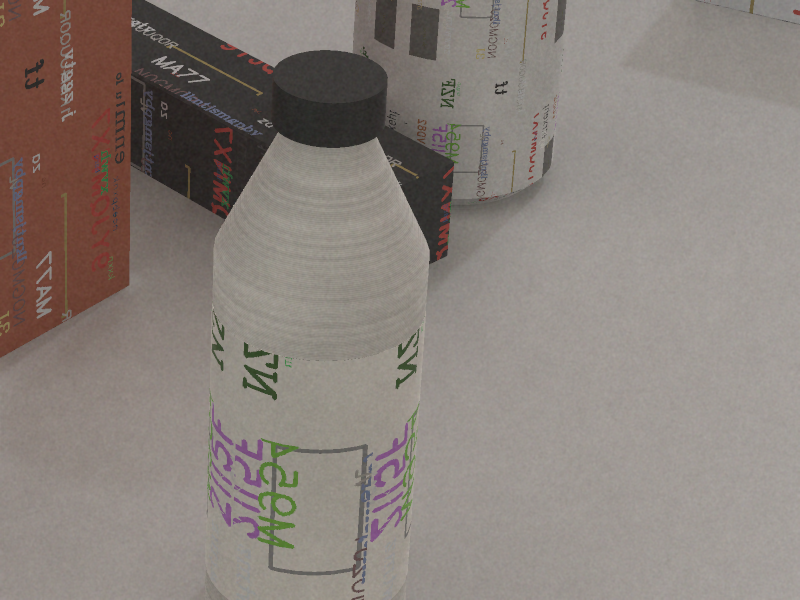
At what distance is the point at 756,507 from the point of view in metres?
0.908

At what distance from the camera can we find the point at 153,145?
1.054m

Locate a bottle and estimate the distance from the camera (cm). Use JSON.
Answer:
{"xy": [316, 352], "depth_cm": 77.5}

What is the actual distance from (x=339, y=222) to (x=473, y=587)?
0.149 m

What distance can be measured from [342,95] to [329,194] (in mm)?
27

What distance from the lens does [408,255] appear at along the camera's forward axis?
0.779 metres

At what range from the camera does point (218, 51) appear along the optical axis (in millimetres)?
1066

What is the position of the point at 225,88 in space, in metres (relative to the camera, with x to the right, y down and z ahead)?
(-0.062, -0.075, 1.041)

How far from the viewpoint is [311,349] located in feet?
2.541

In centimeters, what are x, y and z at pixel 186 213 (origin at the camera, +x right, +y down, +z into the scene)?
(-7.6, -3.1, 104.3)

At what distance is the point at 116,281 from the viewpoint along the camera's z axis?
99.1 cm

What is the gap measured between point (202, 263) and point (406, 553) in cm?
21.0

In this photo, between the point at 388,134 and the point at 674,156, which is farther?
the point at 674,156

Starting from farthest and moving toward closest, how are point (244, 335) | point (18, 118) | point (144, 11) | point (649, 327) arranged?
point (144, 11), point (649, 327), point (18, 118), point (244, 335)

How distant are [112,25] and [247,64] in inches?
4.93

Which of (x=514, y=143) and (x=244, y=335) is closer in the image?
(x=244, y=335)

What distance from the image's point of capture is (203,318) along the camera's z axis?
3.227 ft

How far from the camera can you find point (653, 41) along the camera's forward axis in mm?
1180
